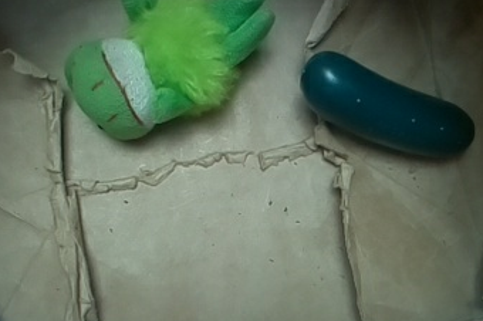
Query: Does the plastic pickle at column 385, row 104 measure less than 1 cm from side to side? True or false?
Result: False.
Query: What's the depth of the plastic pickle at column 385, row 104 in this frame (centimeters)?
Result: 16.4 cm.
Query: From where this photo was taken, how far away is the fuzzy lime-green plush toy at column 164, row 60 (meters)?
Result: 0.155 m.
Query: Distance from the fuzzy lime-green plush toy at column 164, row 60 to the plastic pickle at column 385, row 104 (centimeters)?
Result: 7.9 cm.
